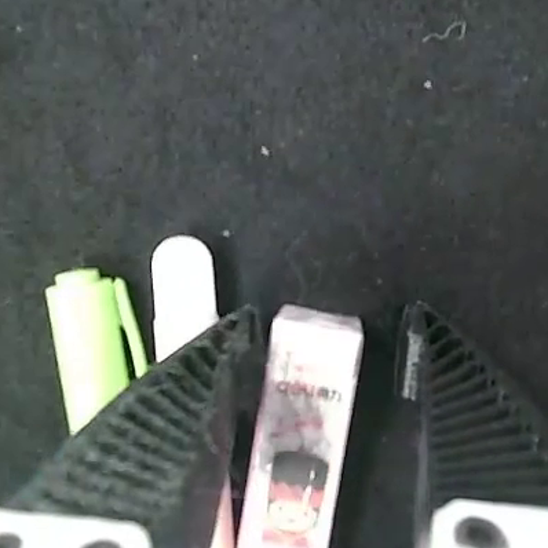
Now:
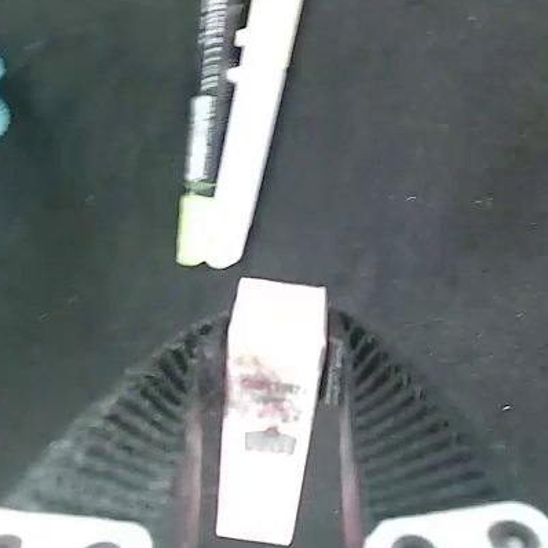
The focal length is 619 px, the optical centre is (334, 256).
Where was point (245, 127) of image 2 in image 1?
out of view
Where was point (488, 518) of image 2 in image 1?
on the gripper
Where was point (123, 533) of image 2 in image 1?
on the gripper
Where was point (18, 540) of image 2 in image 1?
on the gripper
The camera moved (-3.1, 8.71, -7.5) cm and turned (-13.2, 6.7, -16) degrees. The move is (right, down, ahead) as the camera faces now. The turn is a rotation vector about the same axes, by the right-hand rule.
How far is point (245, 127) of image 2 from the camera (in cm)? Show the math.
Match in image 1: out of view, so can't triangulate
Depth ≈ 21.1 cm
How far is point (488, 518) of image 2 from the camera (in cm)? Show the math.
Match in image 1: it moves with the camera, so can't triangulate
Depth ≈ 8.0 cm
